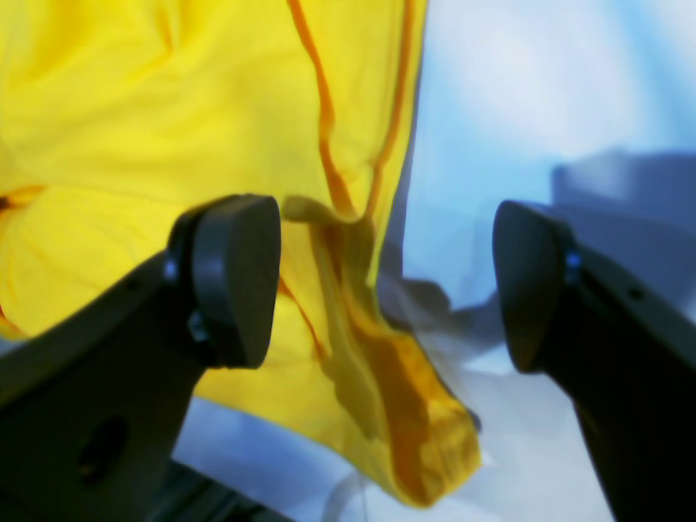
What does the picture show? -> A yellow piece of fabric, which looks like a garment, lies on a pale surface between the dark fingers of a gripper.
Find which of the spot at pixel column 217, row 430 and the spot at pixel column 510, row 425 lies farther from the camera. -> The spot at pixel column 217, row 430.
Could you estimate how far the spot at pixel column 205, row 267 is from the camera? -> ~7.4 centimeters.
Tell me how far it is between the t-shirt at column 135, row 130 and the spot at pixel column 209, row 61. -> ~4.0 centimeters.
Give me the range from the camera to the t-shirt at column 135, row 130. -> ~14.6 centimeters.
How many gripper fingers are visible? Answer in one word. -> Two
